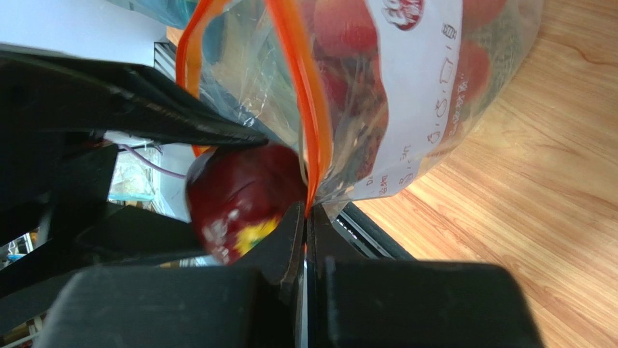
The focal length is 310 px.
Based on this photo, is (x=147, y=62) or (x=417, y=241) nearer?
(x=417, y=241)

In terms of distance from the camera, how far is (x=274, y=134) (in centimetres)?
51.4

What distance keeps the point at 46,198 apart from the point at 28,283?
0.039m

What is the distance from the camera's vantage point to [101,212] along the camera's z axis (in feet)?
0.585

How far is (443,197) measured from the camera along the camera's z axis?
33.1 cm

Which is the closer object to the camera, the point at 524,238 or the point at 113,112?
the point at 113,112

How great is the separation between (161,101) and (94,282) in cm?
11.4

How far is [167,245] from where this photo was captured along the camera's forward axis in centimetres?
17.0

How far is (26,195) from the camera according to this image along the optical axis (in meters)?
0.125

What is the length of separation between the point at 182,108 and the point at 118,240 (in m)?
0.079

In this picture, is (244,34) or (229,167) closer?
(229,167)

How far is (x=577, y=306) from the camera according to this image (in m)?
0.266

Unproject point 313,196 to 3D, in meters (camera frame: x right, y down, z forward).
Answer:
(0.003, 0.010, 0.131)

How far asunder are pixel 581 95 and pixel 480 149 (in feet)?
0.270

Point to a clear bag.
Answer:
(246, 87)

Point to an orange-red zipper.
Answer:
[308,108]

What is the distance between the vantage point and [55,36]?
0.644 meters

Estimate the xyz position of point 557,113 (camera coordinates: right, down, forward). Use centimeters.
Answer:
(20.2, -4.7, 24.7)

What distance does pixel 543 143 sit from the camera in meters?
0.258
